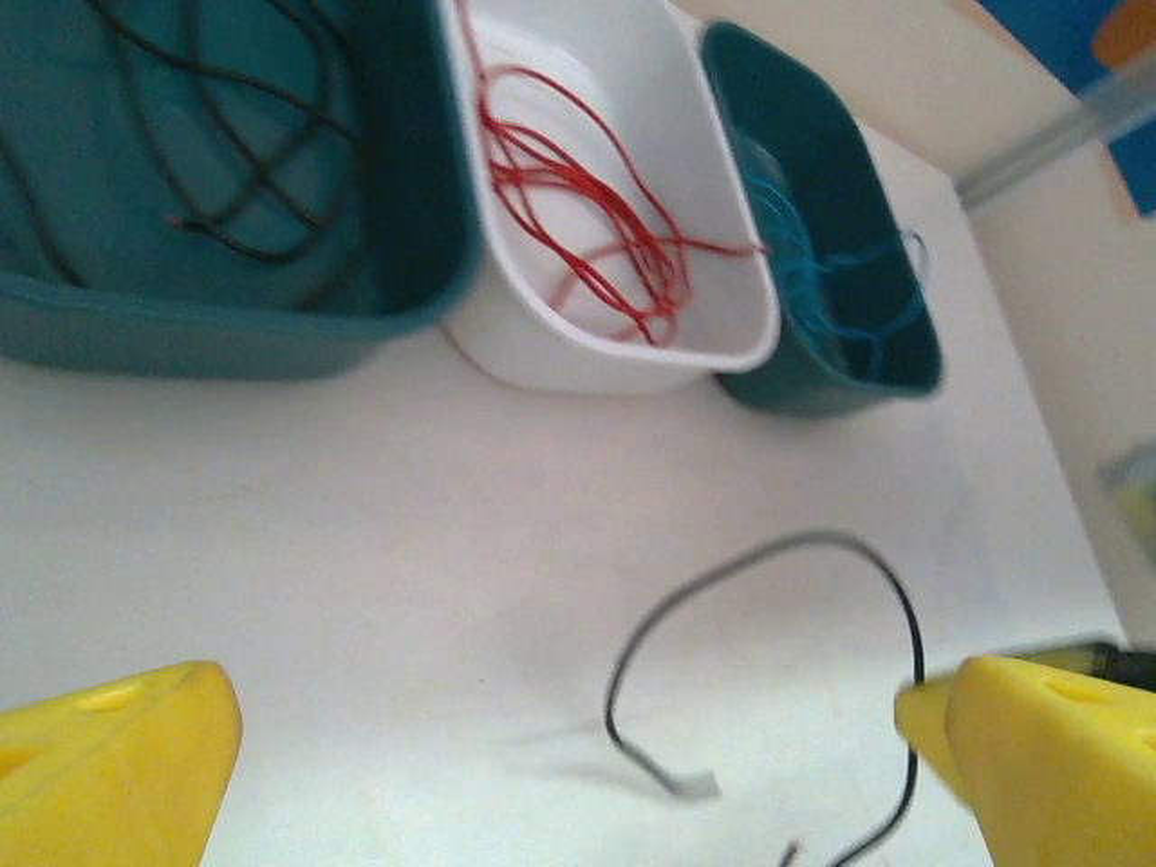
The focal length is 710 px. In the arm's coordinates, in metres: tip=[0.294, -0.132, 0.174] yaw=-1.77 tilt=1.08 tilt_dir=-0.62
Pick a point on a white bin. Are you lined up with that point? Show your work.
White bin: at (624, 55)
Going straight down, the gripper lands at: (265, 759)
Offset right in the picture: about 0.115 m
Offset up in the picture: about 0.371 m
Picture right, in the arm's axes = (cos(yaw), sin(yaw)) = (cos(-1.77), sin(-1.77)) = (-0.198, -0.980)
Picture up, in the arm's axes = (-sin(yaw), cos(yaw)) = (0.980, -0.198)
Move = offset right * picture right + offset up * picture up = 0.115 * (-0.198, -0.980) + 0.371 * (0.980, -0.198) = (0.341, -0.186) m
Target = tip + move = (0.294, -0.132) + (0.341, -0.186) = (0.635, -0.318) m
Length of the move = sqrt(0.341^2 + (-0.186)^2) = 0.388 m
Lined up (within 0.02 m)? 0.388 >= 0.02, so no
